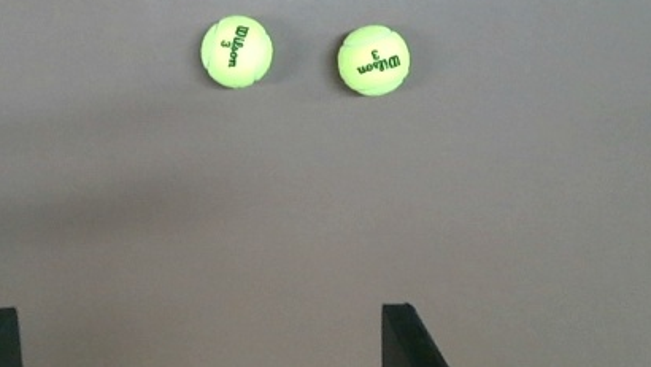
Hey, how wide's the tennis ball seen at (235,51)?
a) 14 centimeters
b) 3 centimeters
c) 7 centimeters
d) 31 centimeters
c
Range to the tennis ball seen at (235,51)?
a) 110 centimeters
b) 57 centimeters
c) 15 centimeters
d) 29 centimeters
b
